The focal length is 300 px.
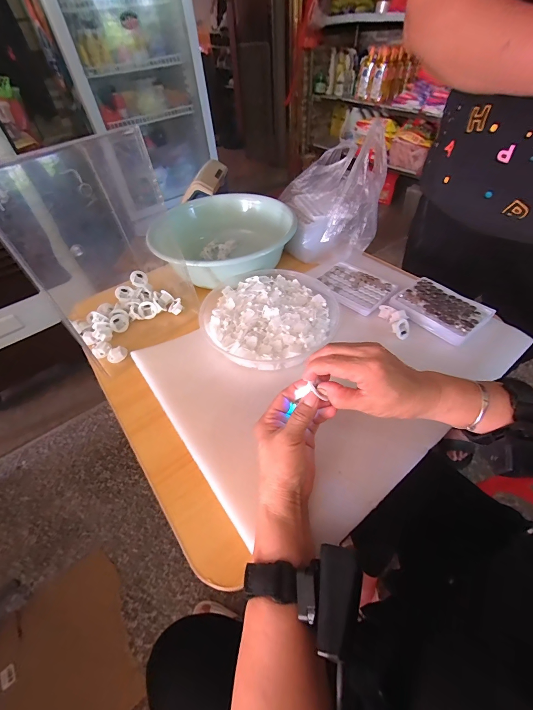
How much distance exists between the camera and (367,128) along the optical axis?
2209 millimetres

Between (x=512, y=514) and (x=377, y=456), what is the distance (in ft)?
1.01

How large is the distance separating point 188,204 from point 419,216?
1.624 feet

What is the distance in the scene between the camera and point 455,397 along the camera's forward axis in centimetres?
30.7

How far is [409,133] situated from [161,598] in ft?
9.11

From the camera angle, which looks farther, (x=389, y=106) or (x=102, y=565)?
(x=389, y=106)

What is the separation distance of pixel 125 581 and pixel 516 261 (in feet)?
4.13

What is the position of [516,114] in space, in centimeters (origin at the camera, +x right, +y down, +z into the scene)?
(34.6, -33.5, 41.6)

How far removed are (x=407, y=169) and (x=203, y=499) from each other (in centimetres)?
246.4

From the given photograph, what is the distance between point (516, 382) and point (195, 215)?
25.37 inches

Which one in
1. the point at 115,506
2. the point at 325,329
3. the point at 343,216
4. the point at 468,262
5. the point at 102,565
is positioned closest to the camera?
the point at 325,329

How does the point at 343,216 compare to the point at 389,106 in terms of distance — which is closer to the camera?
the point at 343,216

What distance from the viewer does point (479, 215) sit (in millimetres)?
517

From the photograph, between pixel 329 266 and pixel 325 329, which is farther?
pixel 329 266

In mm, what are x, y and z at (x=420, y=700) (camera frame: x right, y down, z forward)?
(100, 225, 207)

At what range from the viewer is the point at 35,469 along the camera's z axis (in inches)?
44.37

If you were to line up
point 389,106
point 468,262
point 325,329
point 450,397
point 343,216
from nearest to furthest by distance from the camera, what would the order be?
point 450,397
point 325,329
point 343,216
point 468,262
point 389,106

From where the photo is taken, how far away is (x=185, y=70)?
4.890 ft

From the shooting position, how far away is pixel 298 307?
507 millimetres

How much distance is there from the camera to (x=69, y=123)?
65.53 inches

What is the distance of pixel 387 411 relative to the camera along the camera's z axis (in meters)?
0.31

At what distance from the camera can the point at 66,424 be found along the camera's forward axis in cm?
125.2

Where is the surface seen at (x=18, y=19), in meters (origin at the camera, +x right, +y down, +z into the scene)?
(-1.182, -1.603, 1.375)
